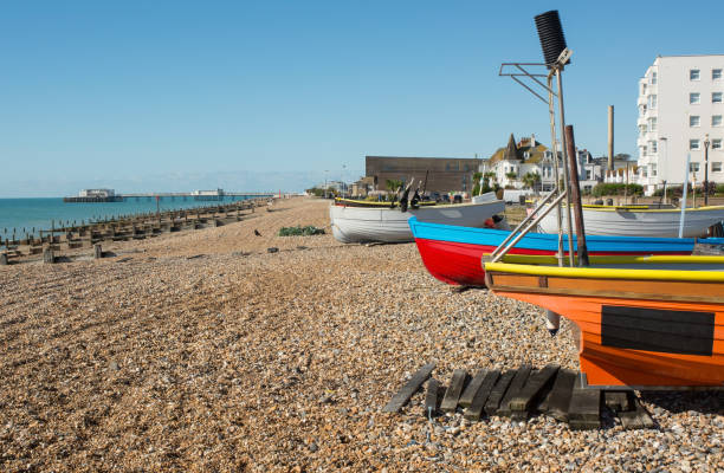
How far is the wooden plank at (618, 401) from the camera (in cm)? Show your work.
Opposite edges: (604, 401), (633, 401)
Physical size ≈ 31.5 cm
Size in pixels = 633 - 604 = 29 px
Focal length ≈ 560 px
Depth = focal length × physical size / size in pixels = 560 × 31.5 / 29 = 608.3 cm
